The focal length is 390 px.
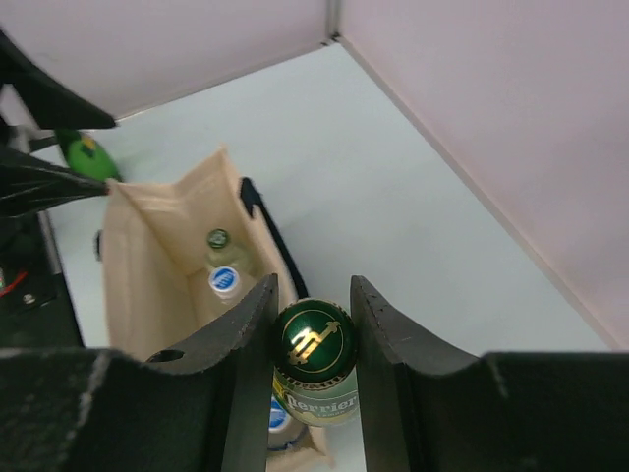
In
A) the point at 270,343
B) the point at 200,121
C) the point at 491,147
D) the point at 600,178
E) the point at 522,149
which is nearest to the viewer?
the point at 270,343

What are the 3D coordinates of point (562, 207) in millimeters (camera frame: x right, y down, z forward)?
(372, -47, 581)

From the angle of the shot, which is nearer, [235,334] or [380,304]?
[235,334]

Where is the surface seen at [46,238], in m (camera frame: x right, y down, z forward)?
(-0.467, 0.000, 0.652)

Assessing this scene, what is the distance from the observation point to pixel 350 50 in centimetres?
89.6

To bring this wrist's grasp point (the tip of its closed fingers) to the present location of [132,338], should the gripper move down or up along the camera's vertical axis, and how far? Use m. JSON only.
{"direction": "down", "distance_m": 0.079}

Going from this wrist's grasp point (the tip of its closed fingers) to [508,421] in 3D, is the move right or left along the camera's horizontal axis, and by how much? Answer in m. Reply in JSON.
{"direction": "right", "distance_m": 0.017}

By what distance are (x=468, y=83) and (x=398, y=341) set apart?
2.183 feet

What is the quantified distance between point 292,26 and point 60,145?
563mm

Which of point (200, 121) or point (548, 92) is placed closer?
point (548, 92)

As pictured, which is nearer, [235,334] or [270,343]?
[235,334]

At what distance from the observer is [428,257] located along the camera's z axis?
653 millimetres

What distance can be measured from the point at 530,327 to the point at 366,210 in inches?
12.84

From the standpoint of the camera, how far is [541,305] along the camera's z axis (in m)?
0.618

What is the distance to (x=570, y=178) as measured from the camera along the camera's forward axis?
0.548 m

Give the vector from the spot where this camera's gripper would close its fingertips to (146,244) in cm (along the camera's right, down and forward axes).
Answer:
(-20.3, -1.0, 30.4)

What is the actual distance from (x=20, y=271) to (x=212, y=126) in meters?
0.423

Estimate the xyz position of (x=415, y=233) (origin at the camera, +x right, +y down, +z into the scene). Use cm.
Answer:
(16.9, -0.9, 67.5)

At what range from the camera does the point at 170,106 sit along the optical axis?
805mm

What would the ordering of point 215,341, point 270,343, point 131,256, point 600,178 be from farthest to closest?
1. point 600,178
2. point 131,256
3. point 270,343
4. point 215,341

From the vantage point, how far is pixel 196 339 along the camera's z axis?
0.277 feet

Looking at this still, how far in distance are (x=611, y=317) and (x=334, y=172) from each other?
0.511 m

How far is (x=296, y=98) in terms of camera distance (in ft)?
2.692

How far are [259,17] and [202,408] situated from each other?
933mm

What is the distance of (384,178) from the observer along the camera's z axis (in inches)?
28.68

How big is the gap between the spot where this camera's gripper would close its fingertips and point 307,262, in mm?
498

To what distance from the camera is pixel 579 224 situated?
1.861ft
